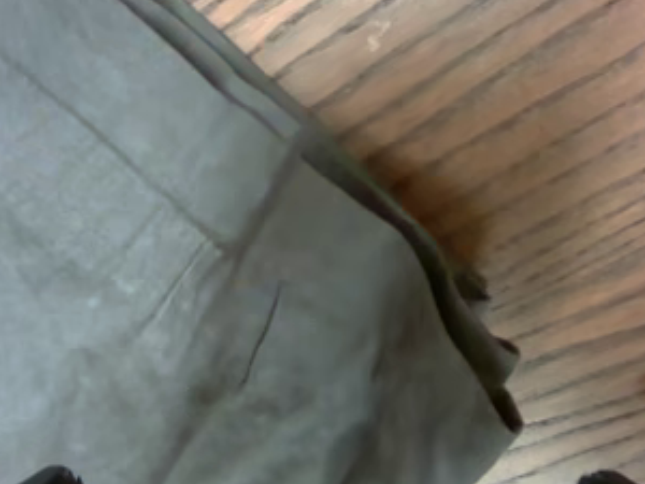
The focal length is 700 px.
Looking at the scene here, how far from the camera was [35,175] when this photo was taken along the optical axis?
19.1cm

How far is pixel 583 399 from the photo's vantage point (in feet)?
0.612

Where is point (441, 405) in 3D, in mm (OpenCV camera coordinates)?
(32, 44, 188)

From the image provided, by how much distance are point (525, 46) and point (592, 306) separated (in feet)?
0.225

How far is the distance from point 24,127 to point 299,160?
7.5 cm

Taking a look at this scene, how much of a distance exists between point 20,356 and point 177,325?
1.98 inches

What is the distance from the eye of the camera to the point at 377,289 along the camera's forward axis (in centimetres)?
18.5

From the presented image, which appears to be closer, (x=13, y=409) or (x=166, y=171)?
(x=166, y=171)

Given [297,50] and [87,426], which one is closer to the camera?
[297,50]

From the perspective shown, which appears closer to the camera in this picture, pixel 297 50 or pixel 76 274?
pixel 297 50

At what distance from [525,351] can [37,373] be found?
5.52 inches

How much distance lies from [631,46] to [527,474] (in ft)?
0.381

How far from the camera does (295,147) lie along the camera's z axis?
0.180m

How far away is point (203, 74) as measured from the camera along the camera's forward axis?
17.8 cm

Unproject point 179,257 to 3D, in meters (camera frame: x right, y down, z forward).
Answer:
(-0.039, 0.004, 0.191)

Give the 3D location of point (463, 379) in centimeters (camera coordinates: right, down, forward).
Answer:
(3.7, 3.7, 18.4)

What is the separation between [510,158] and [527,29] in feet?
0.101

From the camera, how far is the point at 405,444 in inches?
7.58

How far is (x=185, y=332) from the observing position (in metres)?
0.196

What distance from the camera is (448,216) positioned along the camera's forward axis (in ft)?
0.588

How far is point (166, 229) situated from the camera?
7.47 inches
